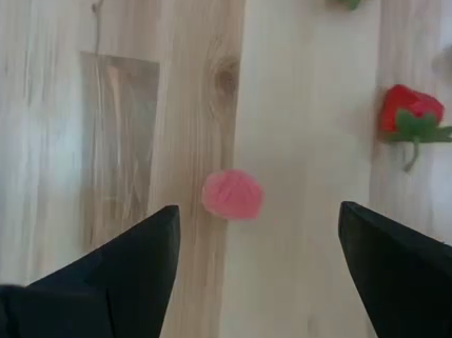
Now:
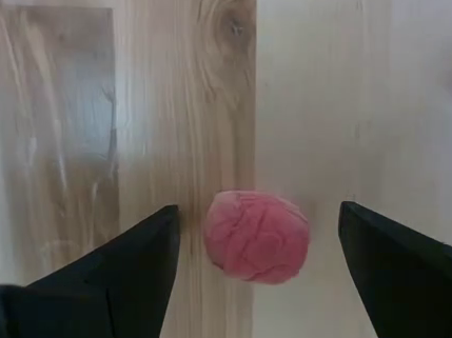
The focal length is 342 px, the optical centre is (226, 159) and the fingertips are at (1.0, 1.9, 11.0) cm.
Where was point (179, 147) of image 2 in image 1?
[189, 147]
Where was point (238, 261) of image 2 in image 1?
[221, 206]
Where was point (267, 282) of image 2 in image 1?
[238, 216]
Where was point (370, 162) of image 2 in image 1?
[298, 167]
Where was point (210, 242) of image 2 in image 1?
[206, 197]
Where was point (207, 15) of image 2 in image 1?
[212, 72]
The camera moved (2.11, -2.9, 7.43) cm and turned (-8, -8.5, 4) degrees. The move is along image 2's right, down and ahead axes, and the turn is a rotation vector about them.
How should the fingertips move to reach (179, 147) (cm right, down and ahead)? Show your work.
In image 1: (189, 147)
Lens distortion: small
Without the rotation = (189, 147) rotated by (8, 8.5, -4) degrees = (237, 100)
Disparity in x = 237 - 179 = 58 px
Pixels from centre = 237 - 226 = 11 px
Depth = (focal length * move right - pixels from centre * move ahead) / disparity = (342 * 2.11 - 11 * 7.43) / 58 = (721.62 - 81.73) / 58 = 639.89 / 58 = 11.0 cm
Right of the camera = (x - centre x) * depth / focal length = (179 - 226) * 11.0 / 342 = -1.5 cm
Down from the camera = (y - centre y) * depth / focal length = (147 - 159) * 11.0 / 342 = -0.4 cm
Offset = (right, down, depth) - fingertips = (-1.5, -0.4, 11.0) - (1.0, 1.9, 11.0) = (-2.5, -2.3, 0.0) cm
If I closed now, would that point be between the fingertips? no
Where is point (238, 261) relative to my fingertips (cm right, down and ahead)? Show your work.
In image 1: (221, 206)
Lens distortion: small
Without the rotation = (221, 206) rotated by (8, 8.5, -4) degrees = (273, 157)
Disparity in y = 157 - 261 = -104 px
Pixels from centre = 157 - 159 = -2 px
Depth = (focal length * move down - pixels from centre * move ahead) / disparity = (342 * (-2.9) - (-2) * 7.43) / (-104) = (-991.8 - (-14.86)) / (-104) = -976.94 / (-104) = 9.4 cm
Right of the camera = (x - centre x) * depth / focal length = (238 - 226) * 9.4 / 342 = 0.3 cm
Down from the camera = (y - centre y) * depth / focal length = (261 - 159) * 9.4 / 342 = 2.8 cm
Offset = (right, down, depth) - fingertips = (0.3, 2.8, 9.4) - (1.0, 1.9, 11.0) = (-0.7, 0.9, -1.6) cm
If I closed now, would that point be between the fingertips? yes
